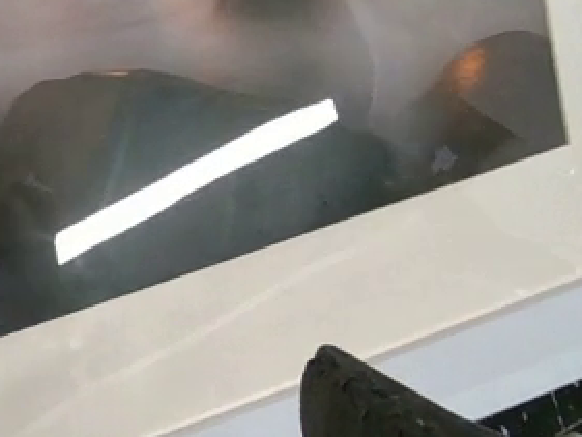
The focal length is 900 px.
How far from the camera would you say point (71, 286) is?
25.3 cm

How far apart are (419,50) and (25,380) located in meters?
0.16

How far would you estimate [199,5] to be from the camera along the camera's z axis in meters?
0.26

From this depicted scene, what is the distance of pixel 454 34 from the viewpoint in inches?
11.72

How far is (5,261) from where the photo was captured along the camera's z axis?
0.24 m

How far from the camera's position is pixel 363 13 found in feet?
0.93

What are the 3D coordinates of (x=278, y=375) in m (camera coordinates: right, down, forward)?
(-0.005, 0.049, 0.287)

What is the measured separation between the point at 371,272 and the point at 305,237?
1.04 inches

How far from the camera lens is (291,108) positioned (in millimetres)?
276

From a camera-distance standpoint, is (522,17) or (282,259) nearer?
(282,259)

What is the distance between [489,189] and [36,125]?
150 mm

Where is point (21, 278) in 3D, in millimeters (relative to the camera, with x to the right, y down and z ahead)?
(-76, 17, 246)

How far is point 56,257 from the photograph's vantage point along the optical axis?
25.0 centimetres

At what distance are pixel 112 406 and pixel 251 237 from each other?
0.07 m

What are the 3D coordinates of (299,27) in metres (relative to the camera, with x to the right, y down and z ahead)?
(0.001, -0.056, 0.274)

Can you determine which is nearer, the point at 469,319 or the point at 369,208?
the point at 369,208

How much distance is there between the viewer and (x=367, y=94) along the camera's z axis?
0.29 metres

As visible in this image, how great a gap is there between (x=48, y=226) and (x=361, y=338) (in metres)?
0.11

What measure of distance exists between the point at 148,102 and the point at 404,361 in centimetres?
12.1

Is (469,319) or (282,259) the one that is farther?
(469,319)

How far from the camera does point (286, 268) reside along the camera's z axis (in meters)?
0.28
